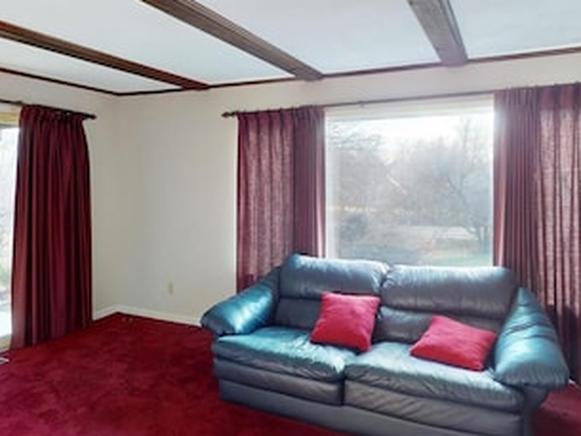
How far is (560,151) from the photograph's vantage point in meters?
2.98

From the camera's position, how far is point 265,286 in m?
3.60

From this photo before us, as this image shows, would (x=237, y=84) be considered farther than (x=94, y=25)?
Yes

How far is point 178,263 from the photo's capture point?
4.72 meters

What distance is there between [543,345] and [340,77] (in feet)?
8.16

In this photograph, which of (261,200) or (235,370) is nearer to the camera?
(235,370)

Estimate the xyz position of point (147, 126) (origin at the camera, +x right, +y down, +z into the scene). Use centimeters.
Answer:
(-149, -98, 473)

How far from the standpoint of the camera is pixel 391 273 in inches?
134

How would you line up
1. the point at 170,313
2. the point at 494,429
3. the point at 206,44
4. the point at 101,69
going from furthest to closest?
1. the point at 170,313
2. the point at 101,69
3. the point at 206,44
4. the point at 494,429

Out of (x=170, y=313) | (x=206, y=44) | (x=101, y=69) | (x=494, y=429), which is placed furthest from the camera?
(x=170, y=313)

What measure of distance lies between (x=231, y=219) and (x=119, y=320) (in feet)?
5.15

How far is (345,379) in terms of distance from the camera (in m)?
2.68

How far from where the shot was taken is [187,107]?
4478 mm

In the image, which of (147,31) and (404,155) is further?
(404,155)

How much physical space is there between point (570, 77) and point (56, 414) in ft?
13.2

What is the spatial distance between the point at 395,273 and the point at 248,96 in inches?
82.1

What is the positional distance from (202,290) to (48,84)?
94.4 inches

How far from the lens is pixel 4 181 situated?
4109 mm

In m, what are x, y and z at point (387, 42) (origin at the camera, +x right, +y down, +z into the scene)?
(0.63, -1.14, 2.80)

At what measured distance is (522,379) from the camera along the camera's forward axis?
85.7 inches

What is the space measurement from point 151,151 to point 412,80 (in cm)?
276

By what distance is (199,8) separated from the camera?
2.23 metres

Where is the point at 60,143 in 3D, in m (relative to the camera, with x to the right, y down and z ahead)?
(-2.08, -0.70, 4.15)
